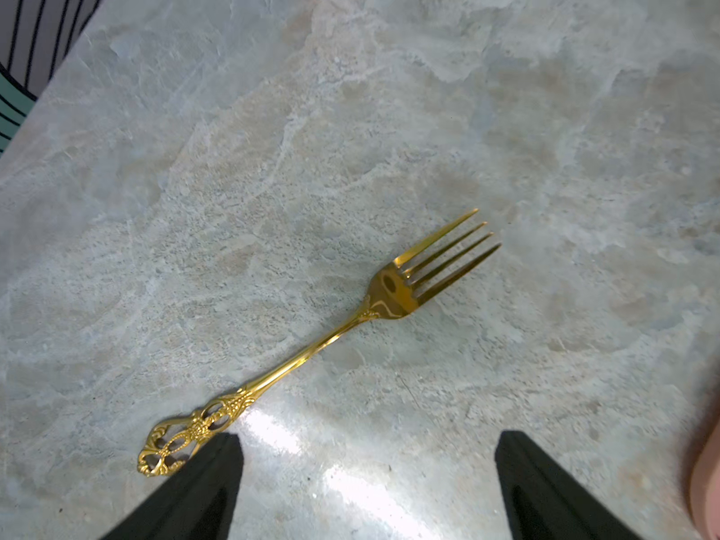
> Could you check if the spot at pixel (535, 353) is closer to the camera than 0.06 m? (Y/N)
N.
> How distant is the spot at pixel (535, 353) from the spot at pixel (264, 137) (m)? Digits only.
0.180
> Depth estimate for the spot at pixel (321, 421), please. (in m) Digits only.
0.155
> Distance of the spot at pixel (554, 87) from the lens (m)? Digits only.
0.161
> the camera and the spot at pixel (543, 278) less than 0.3 m apart? (Y/N)
Y.
> Between the spot at pixel (512, 208) and the spot at pixel (382, 239), how far is it (m)? Digits only.
0.071
> Compute the depth of the spot at pixel (264, 137) in camera coordinates. (in m) Digits only.
0.169
